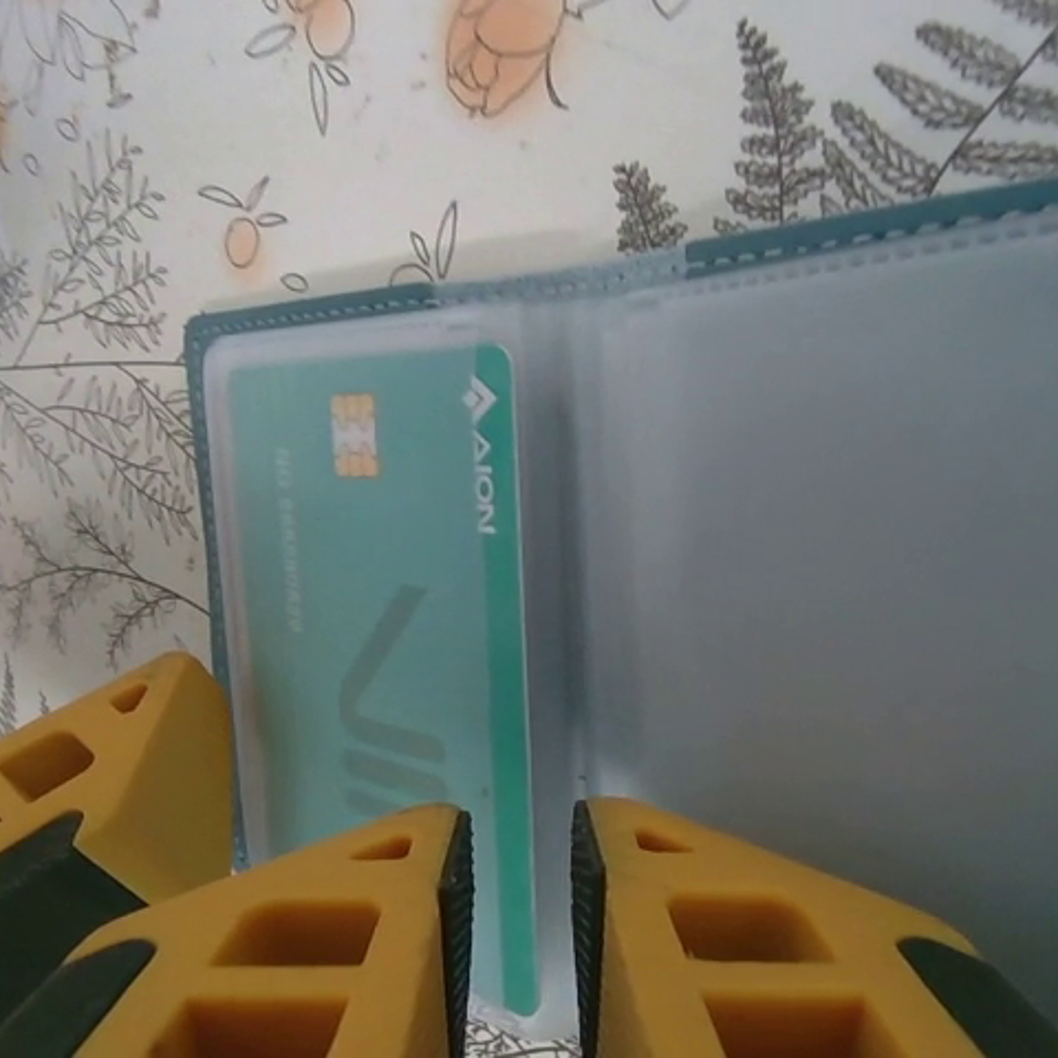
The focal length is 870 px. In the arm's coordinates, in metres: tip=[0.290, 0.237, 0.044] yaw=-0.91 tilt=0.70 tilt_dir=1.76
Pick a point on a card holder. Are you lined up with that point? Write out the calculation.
Card holder: at (871, 474)
Where the gripper would land if it went straight down: (617, 778)
Gap right in the picture ≈ 0.028 m
Gap up in the picture ≈ 0.040 m
Picture right, in the arm's axes = (cos(yaw), sin(yaw)) = (cos(-0.91), sin(-0.91)) = (0.614, -0.790)
Picture up, in the arm's axes = (-sin(yaw), cos(yaw)) = (0.790, 0.614)
Move = gap right * picture right + gap up * picture up = 0.028 * (0.614, -0.790) + 0.040 * (0.790, 0.614) = (0.049, 0.002) m
Target = tip + move = (0.290, 0.237) + (0.049, 0.002) = (0.339, 0.239) m
Length of the move = sqrt(0.049^2 + 0.002^2) = 0.049 m
Lined up (within 0.02 m)? 0.049 >= 0.02, so no
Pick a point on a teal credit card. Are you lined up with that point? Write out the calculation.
Teal credit card: at (375, 486)
Where the gripper would land if it went straight down: (617, 778)
Gap right in the picture ≈ -0.033 m
Gap up in the picture ≈ 0.036 m
Picture right, in the arm's axes = (cos(yaw), sin(yaw)) = (cos(-0.91), sin(-0.91)) = (0.614, -0.790)
Picture up, in the arm's axes = (-sin(yaw), cos(yaw)) = (0.790, 0.614)
Move = gap right * picture right + gap up * picture up = -0.033 * (0.614, -0.790) + 0.036 * (0.790, 0.614) = (0.008, 0.048) m
Target = tip + move = (0.290, 0.237) + (0.008, 0.048) = (0.298, 0.285) m
Length of the move = sqrt(0.008^2 + 0.048^2) = 0.049 m
Lined up (within 0.02 m)? 0.049 >= 0.02, so no
